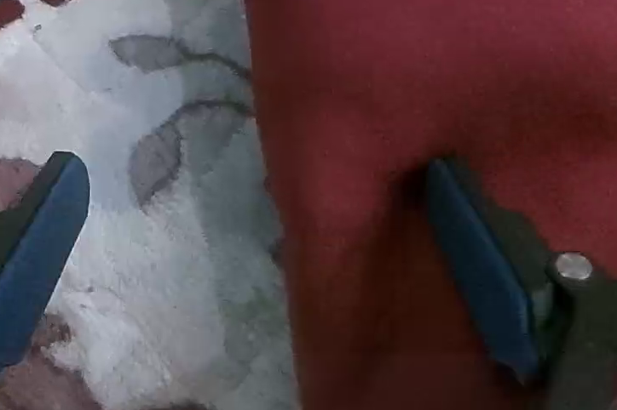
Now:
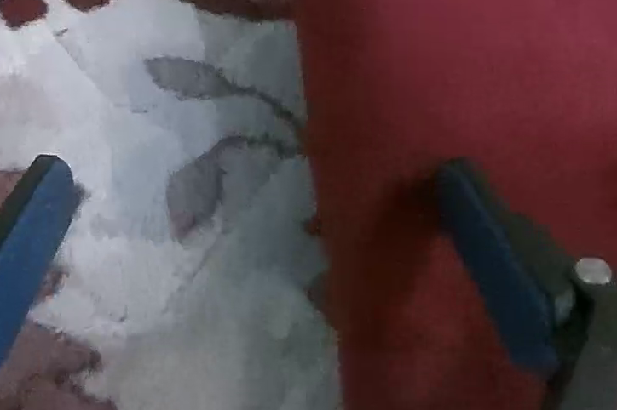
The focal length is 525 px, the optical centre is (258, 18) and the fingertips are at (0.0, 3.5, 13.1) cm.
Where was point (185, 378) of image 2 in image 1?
[150, 347]
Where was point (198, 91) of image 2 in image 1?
[158, 64]
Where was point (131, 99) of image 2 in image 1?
[96, 80]
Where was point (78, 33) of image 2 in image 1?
[51, 27]
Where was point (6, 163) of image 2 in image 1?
out of view
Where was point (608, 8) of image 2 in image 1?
out of view
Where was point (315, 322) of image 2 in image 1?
[280, 286]
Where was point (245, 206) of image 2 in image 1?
[207, 169]
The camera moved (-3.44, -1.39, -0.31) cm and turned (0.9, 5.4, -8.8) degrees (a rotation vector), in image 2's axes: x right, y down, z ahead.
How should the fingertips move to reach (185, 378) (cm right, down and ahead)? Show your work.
Same point in image 1: (150, 347)
Lens distortion: too large to triangulate
Depth ≈ 11.9 cm
Right of the camera ≈ -2.0 cm
Down from the camera ≈ 9.9 cm
From the fingertips = (right, down, depth) − fingertips = (-2.0, 9.9, 11.9) − (0.0, 3.5, 13.1) = (-2.0, 6.4, -1.2) cm
Would closing now pinch that exact spot? no
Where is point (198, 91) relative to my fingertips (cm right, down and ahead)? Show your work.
Same point in image 1: (158, 64)
Lens distortion: small
Without the rotation = (158, 64) rotated by (-0.9, -5.4, 8.8) degrees = (99, 53)
Shift in x = 99 − 198 = -99 px
Pixels from centre = 99 − 258 = -159 px
Depth = (focal length × move right − pixels from centre × move ahead) ÷ shift = (525 × (-3.44) − (-159) × (-0.31)) ÷ (-99) = (-1806 − 49.29) ÷ (-99) = -1855.29 ÷ (-99) = 18.7 cm
Right of the camera = (x − centre x) × depth ÷ focal length = (198 − 258) × 18.7 ÷ 525 = -2.1 cm
Down from the camera = (y − centre y) × depth ÷ focal length = (91 − 18) × 18.7 ÷ 525 = 2.6 cm
From the fingertips = (right, down, depth) − fingertips = (-2.1, 2.6, 18.7) − (0.0, 3.5, 13.1) = (-2.1, -0.9, 5.6) cm
Would closing now pinch that exact spot? no
